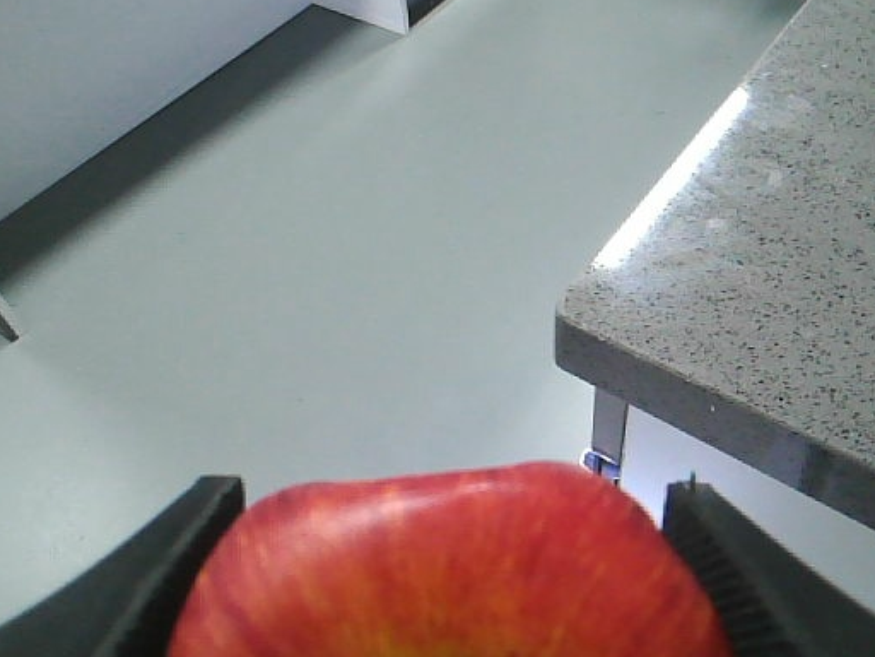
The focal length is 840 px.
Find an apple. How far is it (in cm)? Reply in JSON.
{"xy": [503, 616], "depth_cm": 8.5}
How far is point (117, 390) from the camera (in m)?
1.456
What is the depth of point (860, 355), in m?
0.362
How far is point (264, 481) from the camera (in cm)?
131.8
